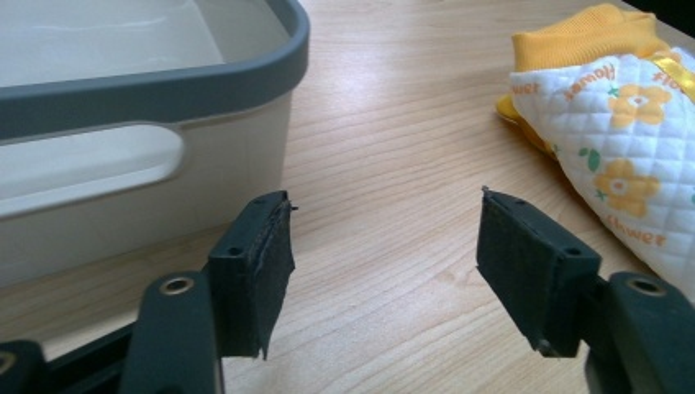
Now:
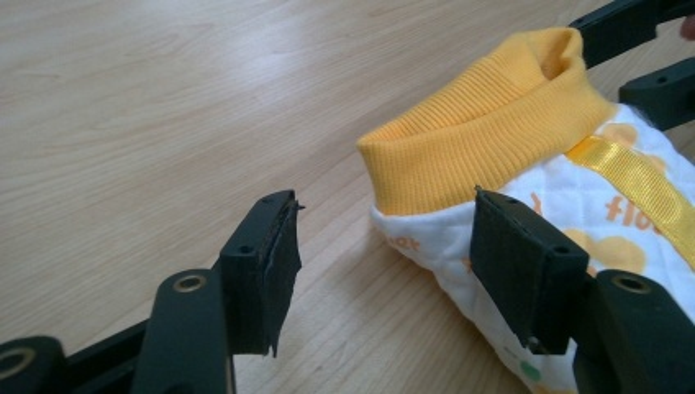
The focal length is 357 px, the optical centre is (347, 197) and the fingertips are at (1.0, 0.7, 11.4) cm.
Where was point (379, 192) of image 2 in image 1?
[518, 61]
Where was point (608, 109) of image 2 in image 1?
[665, 42]
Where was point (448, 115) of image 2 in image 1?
[565, 29]
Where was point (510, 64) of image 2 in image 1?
[607, 12]
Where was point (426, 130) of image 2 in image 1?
[555, 34]
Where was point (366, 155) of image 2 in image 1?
[517, 39]
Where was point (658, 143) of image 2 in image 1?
[694, 63]
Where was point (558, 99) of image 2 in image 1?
[633, 28]
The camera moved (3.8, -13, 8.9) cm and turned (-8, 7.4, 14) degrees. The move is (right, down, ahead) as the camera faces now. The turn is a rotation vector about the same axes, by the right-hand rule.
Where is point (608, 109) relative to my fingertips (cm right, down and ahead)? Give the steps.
In image 1: (665, 42)
Lens distortion: small
Without the rotation = (665, 42) rotated by (8, -7.4, -14) degrees = (563, -71)
Shift in y = -71 - 109 = -180 px
Pixels from centre = -71 - 197 = -268 px
Depth = (focal length * move down - pixels from centre * move ahead) / shift = (357 * (-13) - (-268) * 8.9) / (-180) = (-4641 - (-2385.2)) / (-180) = -2255.8 / (-180) = 12.5 cm
Right of the camera ~ 9.3 cm
Down from the camera ~ -3.1 cm
Offset = (right, down, depth) - fingertips = (9.3, -3.1, 12.5) - (1.0, 0.7, 11.4) = (8.3, -3.8, 1.1) cm
Between the fingers? no
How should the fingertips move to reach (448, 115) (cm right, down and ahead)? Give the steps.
In image 1: (565, 29)
Lens distortion: small
Without the rotation = (565, 29) rotated by (8, -7.4, -14) degrees = (469, -68)
Shift in y = -68 - 115 = -183 px
Pixels from centre = -68 - 197 = -265 px
Depth = (focal length * move down - pixels from centre * move ahead) / shift = (357 * (-13) - (-265) * 8.9) / (-183) = (-4641 - (-2358.5)) / (-183) = -2282.5 / (-183) = 12.5 cm
Right of the camera = (x - centre x) * depth / focal length = (448 - 347) * 12.5 / 357 = 3.5 cm
Down from the camera = (y - centre y) * depth / focal length = (115 - 197) * 12.5 / 357 = -2.9 cm
Offset = (right, down, depth) - fingertips = (3.5, -2.9, 12.5) - (1.0, 0.7, 11.4) = (2.5, -3.6, 1.1) cm
Between the fingers? no
